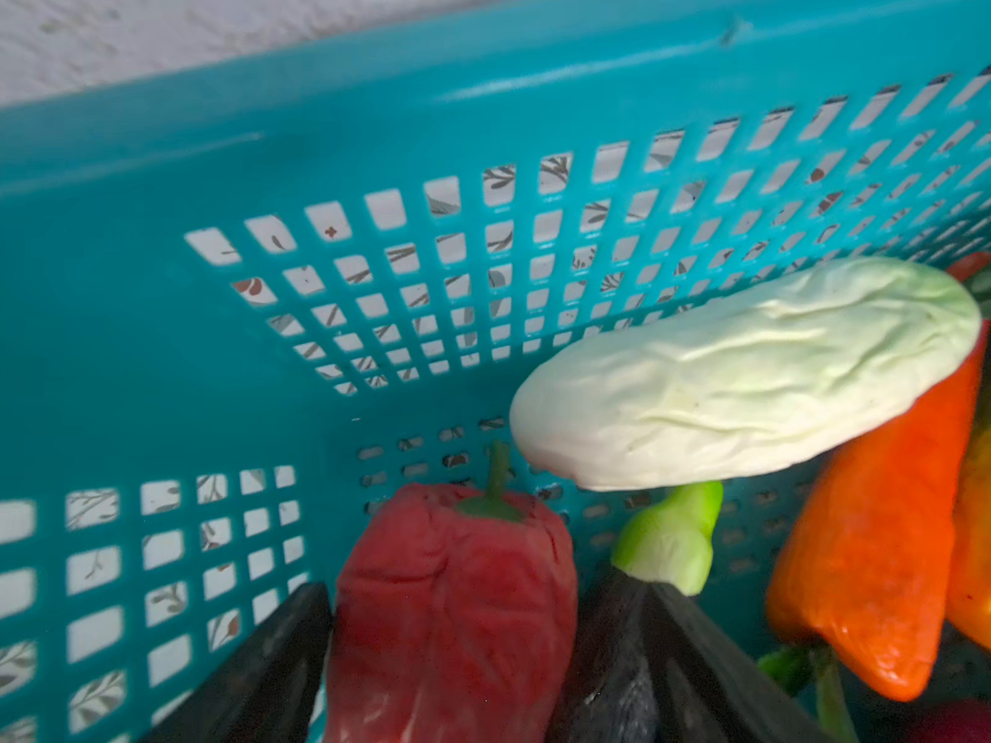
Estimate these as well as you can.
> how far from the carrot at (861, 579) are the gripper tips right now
10.6 cm
